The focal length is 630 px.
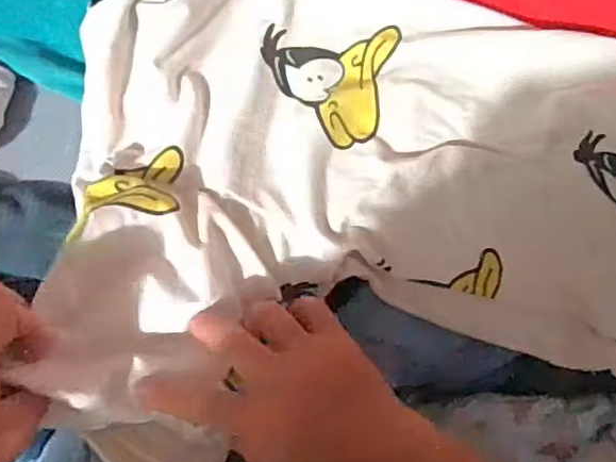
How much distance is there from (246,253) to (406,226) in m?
0.113

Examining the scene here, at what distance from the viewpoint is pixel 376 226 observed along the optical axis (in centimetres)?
43.7

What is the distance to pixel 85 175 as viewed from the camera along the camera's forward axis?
463 mm

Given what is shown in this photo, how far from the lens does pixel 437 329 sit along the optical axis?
18.20 inches

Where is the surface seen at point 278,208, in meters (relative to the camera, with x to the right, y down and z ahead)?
(-0.018, -0.017, 0.440)

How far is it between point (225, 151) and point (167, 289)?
103mm

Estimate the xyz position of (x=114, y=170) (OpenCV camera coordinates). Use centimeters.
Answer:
(-12.8, -4.3, 44.2)

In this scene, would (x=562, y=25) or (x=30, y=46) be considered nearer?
(x=562, y=25)

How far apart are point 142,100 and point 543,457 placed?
382 millimetres

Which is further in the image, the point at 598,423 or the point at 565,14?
the point at 598,423

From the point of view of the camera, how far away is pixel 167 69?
449 millimetres

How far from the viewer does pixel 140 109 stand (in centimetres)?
45.6

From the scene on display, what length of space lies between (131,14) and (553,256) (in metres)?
0.346

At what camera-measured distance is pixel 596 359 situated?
1.527 ft

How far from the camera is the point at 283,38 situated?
1.536 feet

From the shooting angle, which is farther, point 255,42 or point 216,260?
point 255,42

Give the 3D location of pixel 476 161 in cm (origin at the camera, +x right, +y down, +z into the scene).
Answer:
(12.3, -5.1, 44.7)

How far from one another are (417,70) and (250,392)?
0.246 m

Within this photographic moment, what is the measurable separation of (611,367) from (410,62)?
0.892 feet

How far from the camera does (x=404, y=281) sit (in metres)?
0.451

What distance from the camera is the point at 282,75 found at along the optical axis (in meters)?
0.466
